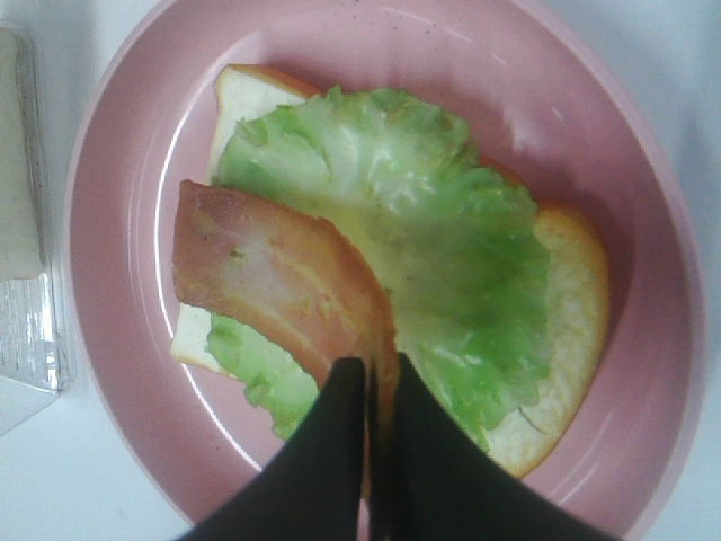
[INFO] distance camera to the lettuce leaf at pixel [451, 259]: 14.9 cm
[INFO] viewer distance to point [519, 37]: 14.3 cm
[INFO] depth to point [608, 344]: 15.5 cm
